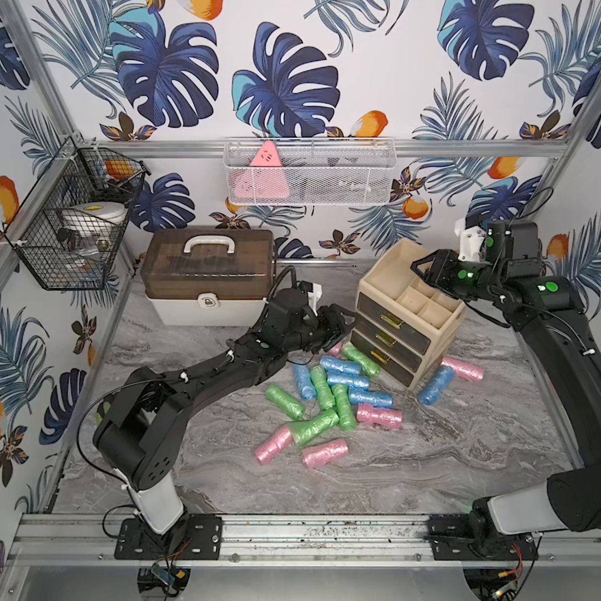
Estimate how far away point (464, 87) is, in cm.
86.4
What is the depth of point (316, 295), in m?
0.812
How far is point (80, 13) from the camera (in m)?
0.752
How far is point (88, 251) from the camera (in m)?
0.865
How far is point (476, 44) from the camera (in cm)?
79.7
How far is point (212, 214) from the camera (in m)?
1.154
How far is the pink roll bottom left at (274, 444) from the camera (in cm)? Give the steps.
Endpoints: (257, 461), (290, 428)
Actual size ≈ 9.9 cm
Apparent size = √((290 - 257)² + (461 - 428)²) = 47 px
Focal length ≈ 390 px
Distance = focal length · actual size / apparent size = 390 · 9.9 / 47 = 82.1 cm
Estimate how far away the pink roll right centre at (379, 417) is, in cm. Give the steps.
Endpoints: (356, 413), (402, 421)
Actual size ≈ 10.7 cm
Apparent size = √((402 - 356)² + (421 - 413)²) = 47 px
Distance = focal length · actual size / apparent size = 390 · 10.7 / 47 = 88.8 cm
